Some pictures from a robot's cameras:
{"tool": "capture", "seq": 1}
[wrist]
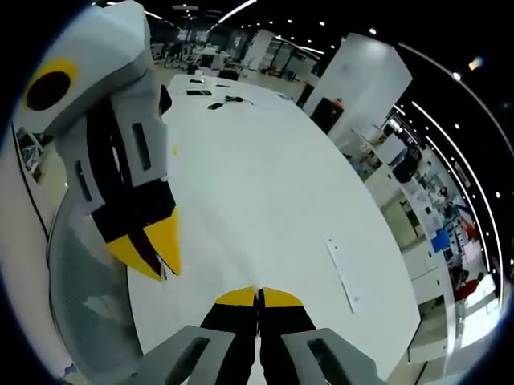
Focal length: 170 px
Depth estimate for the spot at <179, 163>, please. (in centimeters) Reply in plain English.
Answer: The spot at <179, 163> appears at a camera distance of 49.6 centimeters.
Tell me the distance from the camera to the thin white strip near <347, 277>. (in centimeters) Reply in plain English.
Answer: From the lens, the thin white strip near <347, 277> is about 48.1 centimeters away.
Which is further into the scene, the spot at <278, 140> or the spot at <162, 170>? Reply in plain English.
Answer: Of the spot at <278, 140> and the spot at <162, 170>, the more distant from the viewpoint is the spot at <278, 140>.
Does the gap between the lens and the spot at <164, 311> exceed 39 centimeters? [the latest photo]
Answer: nope
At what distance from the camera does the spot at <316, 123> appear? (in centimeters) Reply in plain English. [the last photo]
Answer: Measured from the camera, the spot at <316, 123> is 249.9 centimeters away.
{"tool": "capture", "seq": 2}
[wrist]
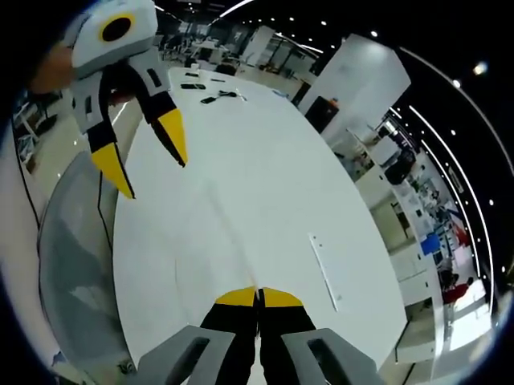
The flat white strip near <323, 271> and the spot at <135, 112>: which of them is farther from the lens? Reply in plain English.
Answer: Checking the flat white strip near <323, 271> against the spot at <135, 112>, the farther from the camera turns out to be the spot at <135, 112>.
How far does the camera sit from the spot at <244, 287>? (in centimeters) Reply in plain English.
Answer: The camera is separated from the spot at <244, 287> by 37.6 centimeters.
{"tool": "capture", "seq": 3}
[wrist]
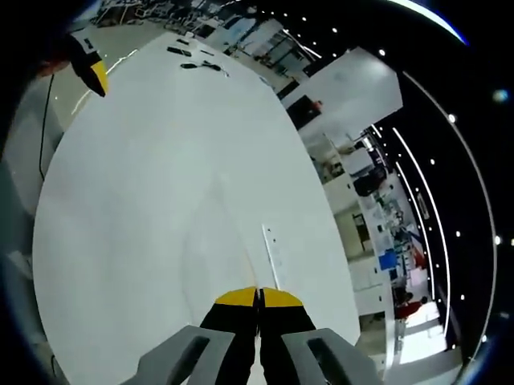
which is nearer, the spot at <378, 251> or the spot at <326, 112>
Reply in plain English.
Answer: Looking at the spot at <378, 251> and the spot at <326, 112>, the camera sits closer to the spot at <378, 251>.
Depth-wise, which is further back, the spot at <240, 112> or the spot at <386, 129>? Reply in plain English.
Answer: Out of the spot at <240, 112> and the spot at <386, 129>, the one further from the camera is the spot at <386, 129>.
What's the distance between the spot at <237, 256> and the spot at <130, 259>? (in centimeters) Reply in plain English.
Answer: A string stretched from the spot at <237, 256> to the spot at <130, 259> would measure 23.9 centimeters.
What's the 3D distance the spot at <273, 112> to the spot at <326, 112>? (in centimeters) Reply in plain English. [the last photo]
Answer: The distance from the spot at <273, 112> to the spot at <326, 112> is 183.5 centimeters.
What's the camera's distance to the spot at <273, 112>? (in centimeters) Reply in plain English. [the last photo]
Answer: The scene depth at the spot at <273, 112> is 103.1 centimeters.
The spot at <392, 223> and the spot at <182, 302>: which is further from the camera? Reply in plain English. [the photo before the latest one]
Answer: Ranking the spot at <392, 223> and the spot at <182, 302> by depth, the farther comes out as the spot at <392, 223>.
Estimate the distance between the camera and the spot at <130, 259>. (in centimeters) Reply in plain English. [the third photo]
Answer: Along the camera's viewing axis, the spot at <130, 259> is 22.7 centimeters out.
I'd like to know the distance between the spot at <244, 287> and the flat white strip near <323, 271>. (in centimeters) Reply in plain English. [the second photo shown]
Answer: In the real scene, the spot at <244, 287> and the flat white strip near <323, 271> are separated by 27.7 centimeters, point to point.
